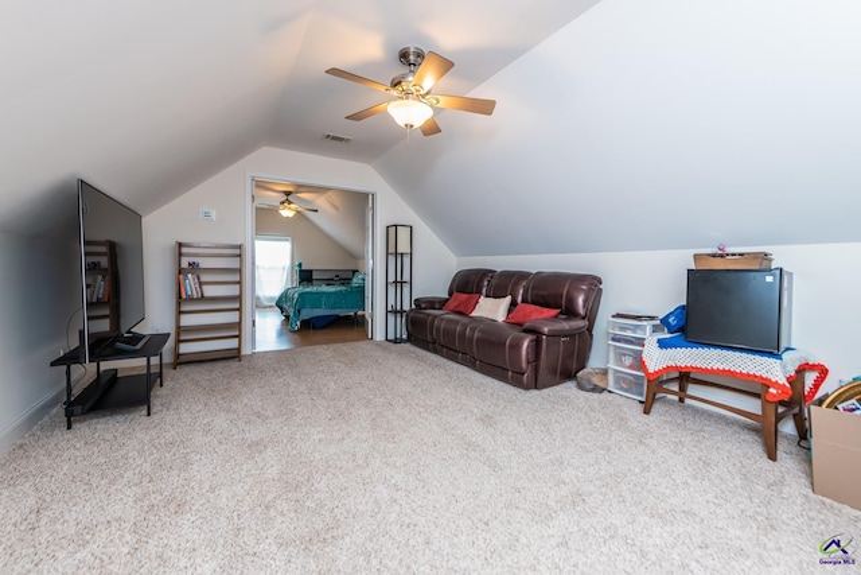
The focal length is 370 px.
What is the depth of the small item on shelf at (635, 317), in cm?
301.8
